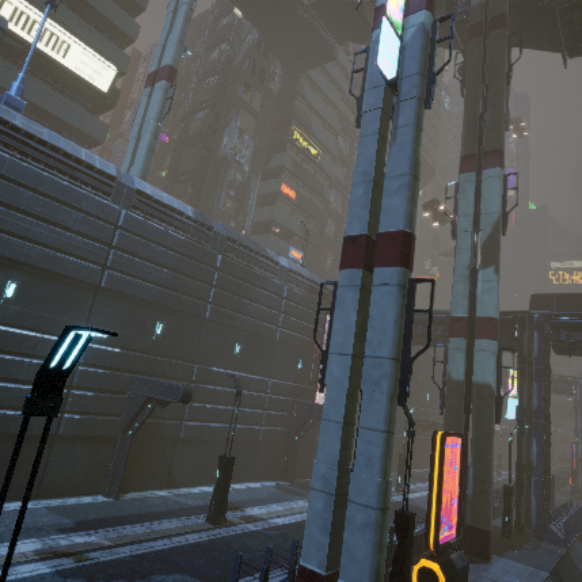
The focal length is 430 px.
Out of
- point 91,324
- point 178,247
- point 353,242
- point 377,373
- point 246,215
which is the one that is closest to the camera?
point 377,373

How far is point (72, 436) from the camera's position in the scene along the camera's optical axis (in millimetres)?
17575

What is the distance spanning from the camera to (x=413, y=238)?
12.4 metres

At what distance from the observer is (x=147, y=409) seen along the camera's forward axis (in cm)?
1856

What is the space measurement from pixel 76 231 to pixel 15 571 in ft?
38.0

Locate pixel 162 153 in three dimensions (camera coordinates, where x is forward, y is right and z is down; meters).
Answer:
(46.72, -14.02, -15.02)

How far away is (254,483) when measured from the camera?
25.6m

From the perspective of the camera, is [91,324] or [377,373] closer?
[377,373]

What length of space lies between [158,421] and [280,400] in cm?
896

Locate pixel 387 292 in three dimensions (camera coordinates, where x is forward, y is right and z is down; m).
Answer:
(12.02, 2.67, 0.01)

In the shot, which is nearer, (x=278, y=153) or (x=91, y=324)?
(x=91, y=324)

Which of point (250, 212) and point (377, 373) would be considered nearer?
point (377, 373)

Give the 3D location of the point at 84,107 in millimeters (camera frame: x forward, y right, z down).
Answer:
(30909, -14926, -13322)

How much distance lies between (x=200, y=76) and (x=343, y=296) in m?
40.0

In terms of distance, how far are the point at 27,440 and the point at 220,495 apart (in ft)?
24.6

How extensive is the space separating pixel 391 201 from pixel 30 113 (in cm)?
2684

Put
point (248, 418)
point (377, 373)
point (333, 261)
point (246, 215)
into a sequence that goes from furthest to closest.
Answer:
point (333, 261) > point (246, 215) > point (248, 418) > point (377, 373)

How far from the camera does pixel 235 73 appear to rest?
139ft

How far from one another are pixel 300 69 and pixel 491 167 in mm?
29243

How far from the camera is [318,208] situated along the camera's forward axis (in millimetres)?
48262

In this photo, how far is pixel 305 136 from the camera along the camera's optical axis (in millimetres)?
46070

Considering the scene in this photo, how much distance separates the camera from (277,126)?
46.4 m

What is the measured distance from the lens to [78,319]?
58.6 feet
